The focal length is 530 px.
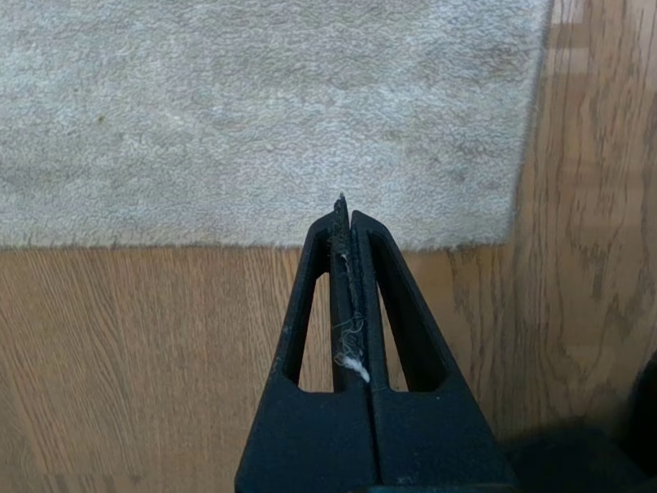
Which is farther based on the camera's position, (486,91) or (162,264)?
(162,264)

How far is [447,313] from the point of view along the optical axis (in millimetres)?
509

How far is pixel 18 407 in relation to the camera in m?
0.551

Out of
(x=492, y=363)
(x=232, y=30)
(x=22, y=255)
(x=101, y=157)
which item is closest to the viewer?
(x=232, y=30)

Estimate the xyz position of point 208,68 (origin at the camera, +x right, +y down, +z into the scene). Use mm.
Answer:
(-95, -139, 409)

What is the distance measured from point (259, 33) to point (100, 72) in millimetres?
130

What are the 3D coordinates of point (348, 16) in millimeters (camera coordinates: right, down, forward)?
(14, -171, 396)

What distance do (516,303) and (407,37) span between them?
0.265 metres

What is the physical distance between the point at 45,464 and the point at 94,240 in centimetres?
30.4

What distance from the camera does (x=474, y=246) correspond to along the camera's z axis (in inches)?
19.03

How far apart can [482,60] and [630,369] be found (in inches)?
13.72

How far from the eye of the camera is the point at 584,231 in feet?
1.566

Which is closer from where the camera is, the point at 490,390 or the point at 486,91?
the point at 486,91

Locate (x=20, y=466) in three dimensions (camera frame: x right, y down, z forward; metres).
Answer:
(-0.359, 0.256, 0.582)

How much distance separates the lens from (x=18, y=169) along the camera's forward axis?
438 mm

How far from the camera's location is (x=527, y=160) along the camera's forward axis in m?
0.452

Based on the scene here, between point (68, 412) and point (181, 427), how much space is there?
125 millimetres

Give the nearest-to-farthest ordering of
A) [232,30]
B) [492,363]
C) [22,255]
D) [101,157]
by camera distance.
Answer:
[232,30] → [101,157] → [22,255] → [492,363]

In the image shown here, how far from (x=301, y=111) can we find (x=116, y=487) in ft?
1.584

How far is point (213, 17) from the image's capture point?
395 mm

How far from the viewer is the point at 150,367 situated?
528 mm

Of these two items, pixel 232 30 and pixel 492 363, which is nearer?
pixel 232 30

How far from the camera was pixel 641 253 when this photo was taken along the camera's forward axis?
1.595ft
